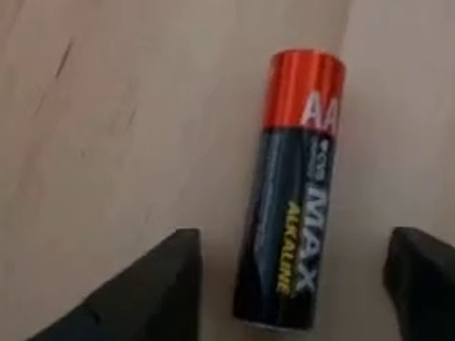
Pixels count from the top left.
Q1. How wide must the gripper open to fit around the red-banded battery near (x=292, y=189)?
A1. The red-banded battery near (x=292, y=189) is approximately 0.013m in width.

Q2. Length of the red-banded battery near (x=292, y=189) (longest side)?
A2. The overall length of the red-banded battery near (x=292, y=189) works out to 0.046m.

